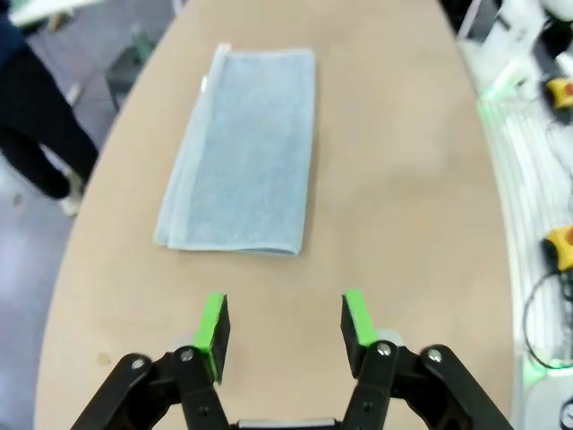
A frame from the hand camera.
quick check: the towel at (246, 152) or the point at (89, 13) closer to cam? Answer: the towel at (246, 152)
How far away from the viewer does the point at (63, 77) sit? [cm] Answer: about 182.4 centimeters
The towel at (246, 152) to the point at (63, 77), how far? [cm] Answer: about 231.9 centimeters
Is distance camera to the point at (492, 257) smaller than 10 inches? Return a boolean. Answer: false
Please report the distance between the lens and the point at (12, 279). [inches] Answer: about 48.9 inches
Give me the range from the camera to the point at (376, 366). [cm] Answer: about 9.4 centimeters
